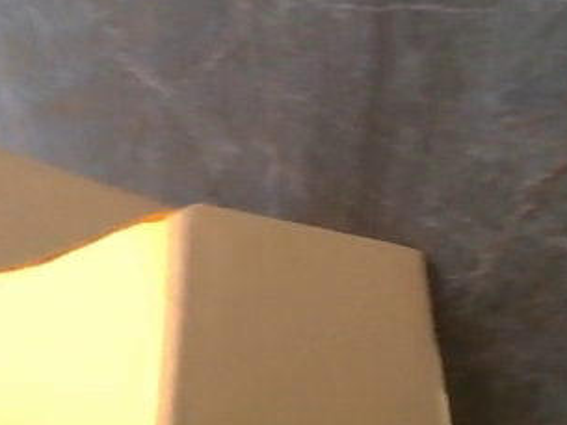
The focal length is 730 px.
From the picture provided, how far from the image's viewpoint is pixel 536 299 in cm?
10.5

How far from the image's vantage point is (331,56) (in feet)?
0.405

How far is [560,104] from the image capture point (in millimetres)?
90

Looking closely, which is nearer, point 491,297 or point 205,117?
point 491,297

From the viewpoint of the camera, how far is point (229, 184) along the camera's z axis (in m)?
0.169

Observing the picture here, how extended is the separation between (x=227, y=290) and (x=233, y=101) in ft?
0.205

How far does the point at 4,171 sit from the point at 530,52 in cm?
8.1

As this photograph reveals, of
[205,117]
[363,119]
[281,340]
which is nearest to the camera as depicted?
[281,340]

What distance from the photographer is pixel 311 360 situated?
0.098 meters

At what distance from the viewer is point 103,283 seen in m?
0.113

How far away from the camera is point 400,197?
12.2 centimetres

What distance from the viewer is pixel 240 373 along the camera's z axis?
0.309ft

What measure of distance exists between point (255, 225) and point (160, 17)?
7.6 centimetres

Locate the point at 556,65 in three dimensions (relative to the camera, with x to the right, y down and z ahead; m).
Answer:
(0.034, -0.019, 0.089)

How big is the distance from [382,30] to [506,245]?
0.038 meters

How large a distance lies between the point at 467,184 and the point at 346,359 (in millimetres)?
32

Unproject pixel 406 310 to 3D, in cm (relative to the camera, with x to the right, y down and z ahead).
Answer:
(1.9, 1.5, 10.8)

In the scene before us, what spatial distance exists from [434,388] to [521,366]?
0.067 ft

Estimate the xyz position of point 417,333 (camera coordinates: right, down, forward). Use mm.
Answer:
(20, 18, 106)

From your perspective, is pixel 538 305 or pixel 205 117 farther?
pixel 205 117

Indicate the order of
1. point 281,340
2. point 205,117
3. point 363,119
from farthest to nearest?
point 205,117 > point 363,119 > point 281,340

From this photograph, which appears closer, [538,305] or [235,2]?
[538,305]

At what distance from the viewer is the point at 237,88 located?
5.96 inches
